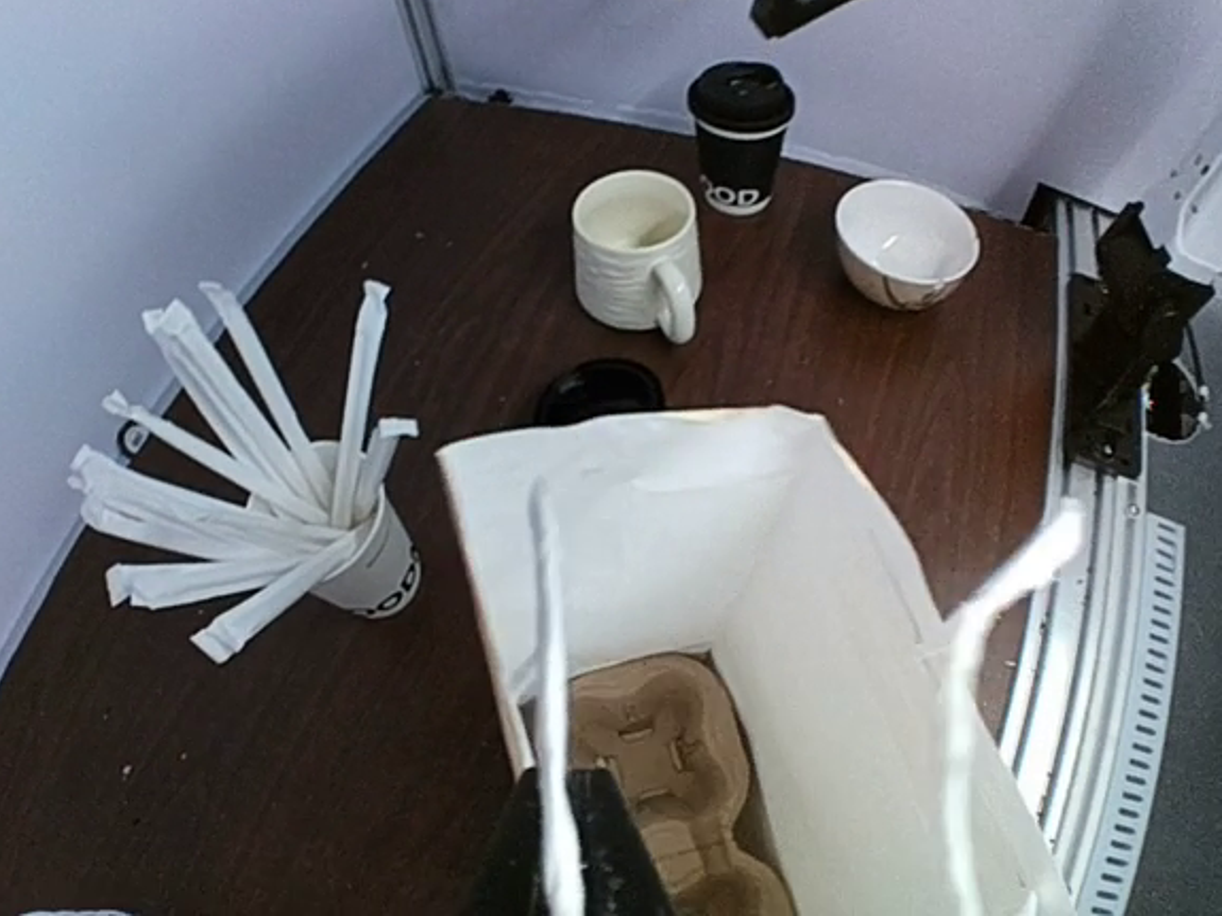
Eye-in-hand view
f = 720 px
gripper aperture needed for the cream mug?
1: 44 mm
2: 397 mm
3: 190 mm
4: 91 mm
4
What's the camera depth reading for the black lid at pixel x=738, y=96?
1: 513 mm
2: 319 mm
1
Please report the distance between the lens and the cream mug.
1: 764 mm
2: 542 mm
2
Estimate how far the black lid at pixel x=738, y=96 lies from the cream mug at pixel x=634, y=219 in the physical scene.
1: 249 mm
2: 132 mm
2
